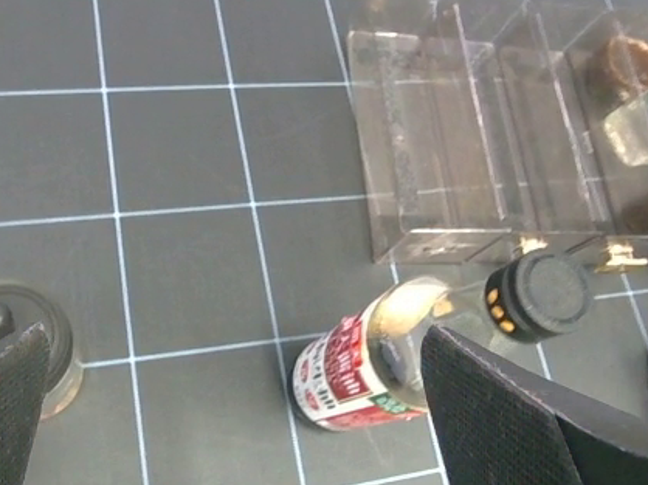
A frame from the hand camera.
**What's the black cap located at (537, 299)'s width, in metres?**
Roughly 0.035 metres.

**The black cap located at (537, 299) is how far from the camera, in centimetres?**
20.6 centimetres from the camera.

